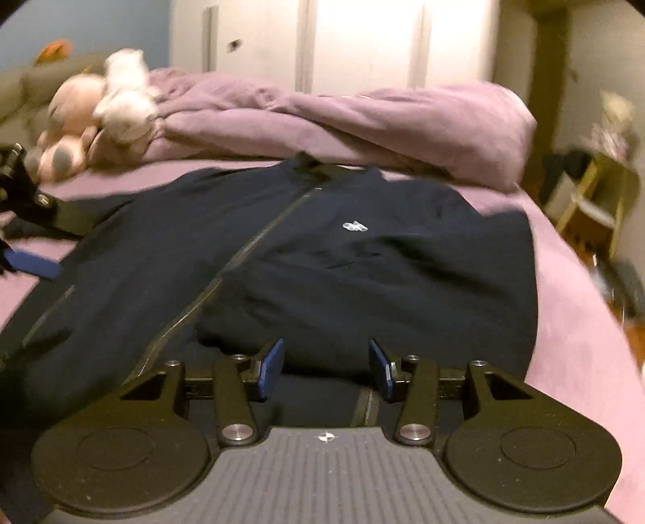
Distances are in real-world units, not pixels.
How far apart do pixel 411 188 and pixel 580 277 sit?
1.028ft

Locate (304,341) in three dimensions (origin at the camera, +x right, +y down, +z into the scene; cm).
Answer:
(-1.6, 4.8, 20.9)

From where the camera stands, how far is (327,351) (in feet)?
0.673

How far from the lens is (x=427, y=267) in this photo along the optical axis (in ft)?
0.815

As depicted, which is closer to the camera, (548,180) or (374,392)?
(374,392)

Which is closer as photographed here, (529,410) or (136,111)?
(529,410)

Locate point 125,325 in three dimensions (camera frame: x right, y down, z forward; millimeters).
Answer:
(-191, 50, 235)

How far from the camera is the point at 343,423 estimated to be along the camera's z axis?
7.03 inches

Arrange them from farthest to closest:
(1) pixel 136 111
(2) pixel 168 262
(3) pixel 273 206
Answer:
1. (1) pixel 136 111
2. (3) pixel 273 206
3. (2) pixel 168 262

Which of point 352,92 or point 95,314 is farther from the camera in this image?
point 352,92

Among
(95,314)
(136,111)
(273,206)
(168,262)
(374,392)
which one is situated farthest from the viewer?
(136,111)

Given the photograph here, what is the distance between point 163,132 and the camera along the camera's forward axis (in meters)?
0.685

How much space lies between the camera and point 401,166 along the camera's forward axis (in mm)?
635

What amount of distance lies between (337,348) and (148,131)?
847 mm

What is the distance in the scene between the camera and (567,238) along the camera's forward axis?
1.529 m

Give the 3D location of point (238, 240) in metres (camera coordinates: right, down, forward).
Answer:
(-0.112, -0.041, 0.365)

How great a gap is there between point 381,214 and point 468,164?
0.306 m

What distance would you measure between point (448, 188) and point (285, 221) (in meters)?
0.264

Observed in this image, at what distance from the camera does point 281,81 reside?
182.3 centimetres

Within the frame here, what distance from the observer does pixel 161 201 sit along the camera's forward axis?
0.417m

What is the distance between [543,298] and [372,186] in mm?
309

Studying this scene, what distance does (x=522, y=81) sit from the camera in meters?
2.380

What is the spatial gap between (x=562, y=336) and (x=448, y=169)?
447mm
